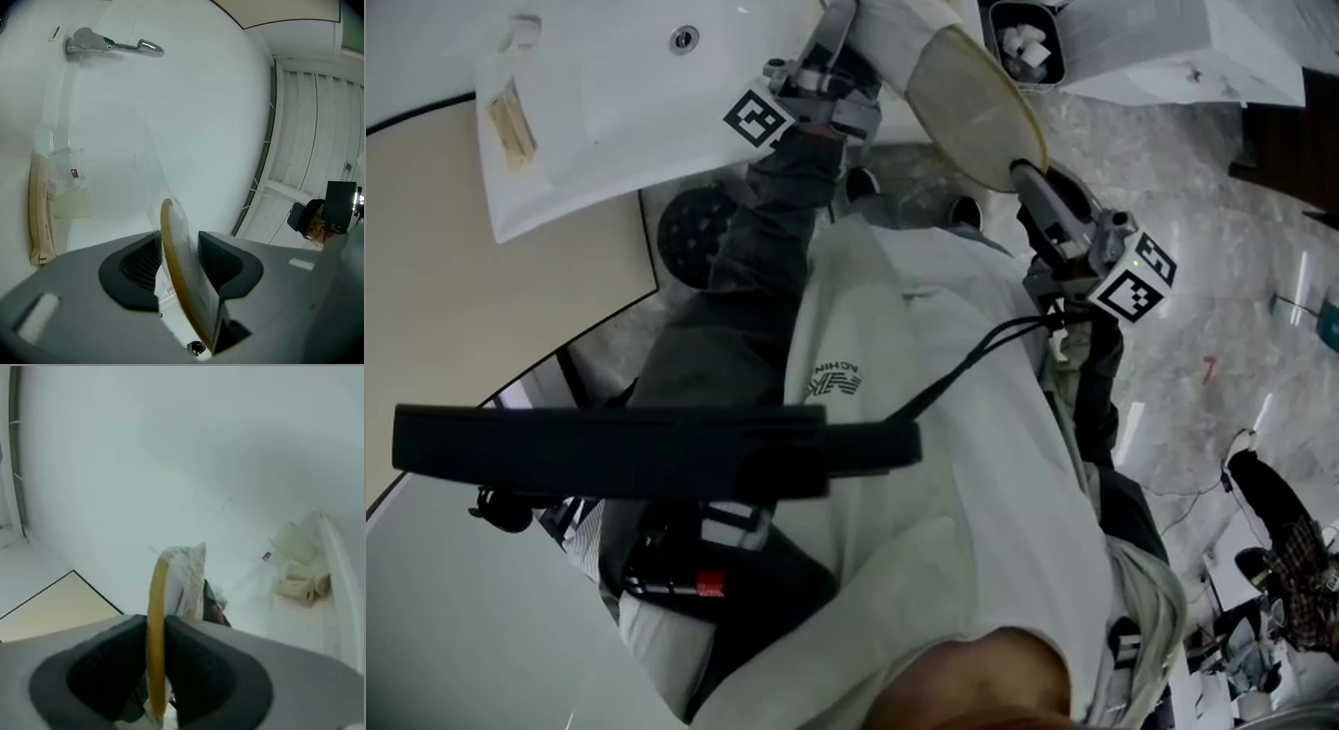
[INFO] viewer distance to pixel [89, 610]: 52.1 inches
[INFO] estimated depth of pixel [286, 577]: 17.0 inches
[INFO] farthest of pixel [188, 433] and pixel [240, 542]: pixel [240, 542]
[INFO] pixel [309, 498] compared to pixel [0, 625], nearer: pixel [309, 498]
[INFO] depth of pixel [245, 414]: 16.1 inches
